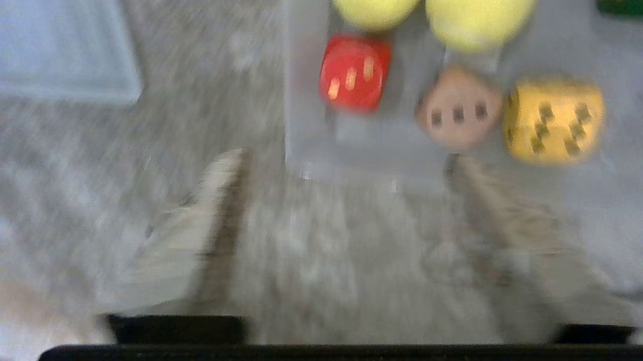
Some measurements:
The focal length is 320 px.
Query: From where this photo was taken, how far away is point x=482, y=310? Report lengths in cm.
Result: 37.7
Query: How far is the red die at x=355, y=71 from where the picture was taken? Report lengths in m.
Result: 0.247
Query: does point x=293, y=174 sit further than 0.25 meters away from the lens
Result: Yes.
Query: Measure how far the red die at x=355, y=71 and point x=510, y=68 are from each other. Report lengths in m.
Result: 0.129
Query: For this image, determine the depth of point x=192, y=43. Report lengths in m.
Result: 0.335
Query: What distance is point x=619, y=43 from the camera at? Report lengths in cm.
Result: 23.4
